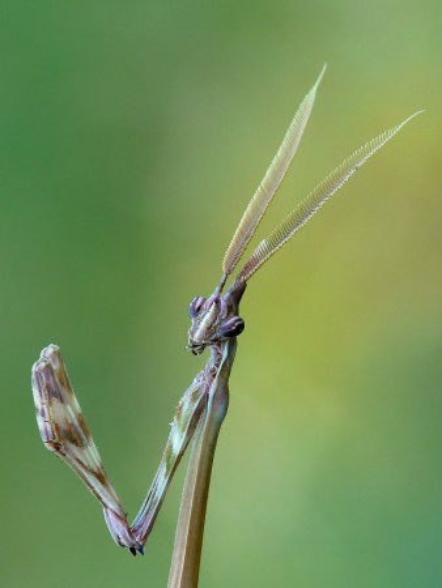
depth reading for the mantis at column 204, row 384: 9 centimeters.
